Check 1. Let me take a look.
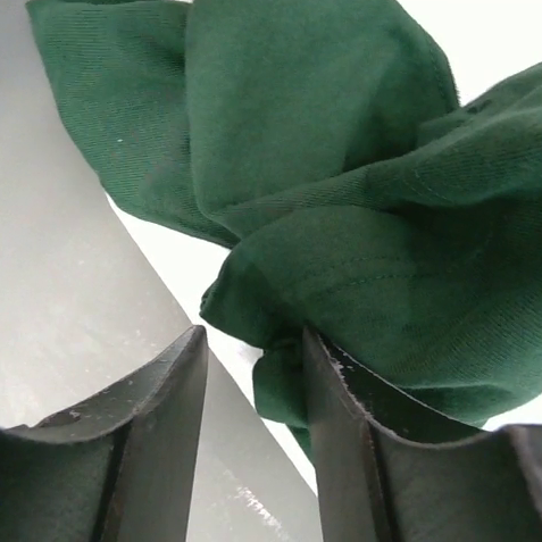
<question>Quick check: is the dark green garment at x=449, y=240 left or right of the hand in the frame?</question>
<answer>Right</answer>
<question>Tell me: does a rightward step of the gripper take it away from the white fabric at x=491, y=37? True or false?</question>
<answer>False</answer>
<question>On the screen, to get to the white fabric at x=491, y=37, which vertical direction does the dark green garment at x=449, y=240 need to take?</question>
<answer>Up</answer>
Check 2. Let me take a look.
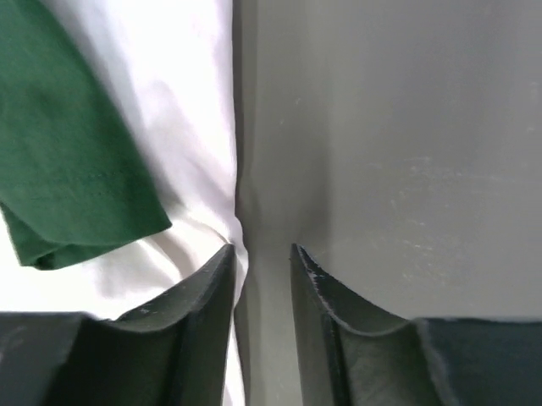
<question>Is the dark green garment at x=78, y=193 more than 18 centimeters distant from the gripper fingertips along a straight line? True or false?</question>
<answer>False</answer>
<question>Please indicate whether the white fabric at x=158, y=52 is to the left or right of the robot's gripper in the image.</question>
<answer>Left</answer>
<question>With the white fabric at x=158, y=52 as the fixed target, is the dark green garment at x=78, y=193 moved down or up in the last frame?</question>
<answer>Up</answer>
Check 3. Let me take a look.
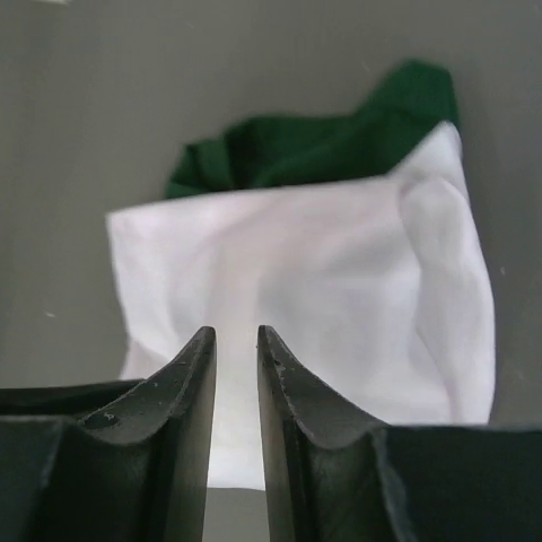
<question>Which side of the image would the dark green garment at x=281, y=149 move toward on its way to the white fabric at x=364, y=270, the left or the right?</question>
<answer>Right</answer>
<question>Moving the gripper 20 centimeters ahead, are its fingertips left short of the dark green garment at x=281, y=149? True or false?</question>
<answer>False</answer>
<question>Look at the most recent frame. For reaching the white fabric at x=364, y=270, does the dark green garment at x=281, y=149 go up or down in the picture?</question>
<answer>Down</answer>
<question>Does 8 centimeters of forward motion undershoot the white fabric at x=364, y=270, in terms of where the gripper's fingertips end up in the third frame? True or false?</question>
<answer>False</answer>
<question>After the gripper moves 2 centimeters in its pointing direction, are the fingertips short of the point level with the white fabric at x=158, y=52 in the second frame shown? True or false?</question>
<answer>True</answer>
